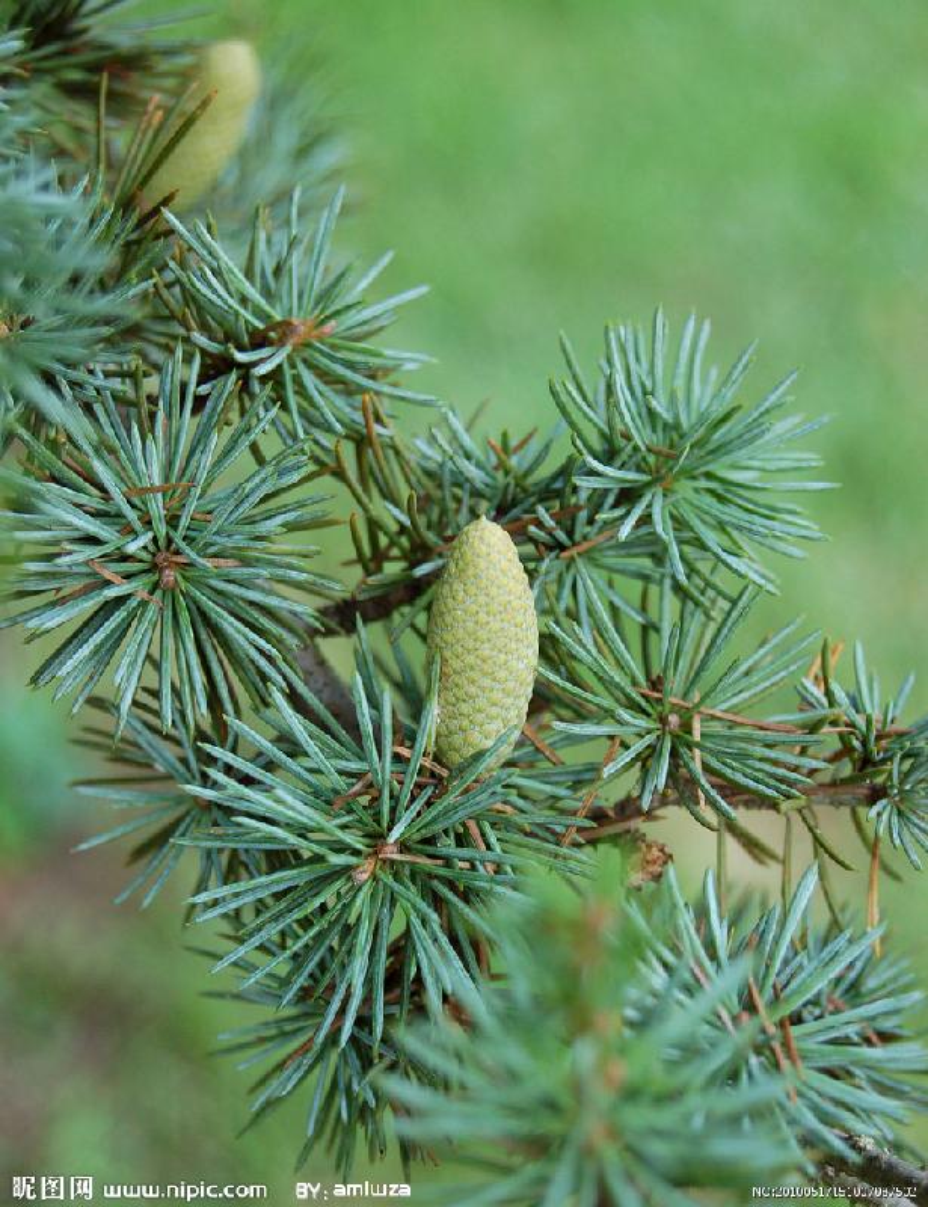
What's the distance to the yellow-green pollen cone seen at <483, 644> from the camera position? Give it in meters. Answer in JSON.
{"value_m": 0.302}
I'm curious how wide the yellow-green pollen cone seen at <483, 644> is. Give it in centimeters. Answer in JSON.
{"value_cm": 1.8}
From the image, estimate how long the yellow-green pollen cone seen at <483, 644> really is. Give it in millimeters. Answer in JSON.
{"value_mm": 39}
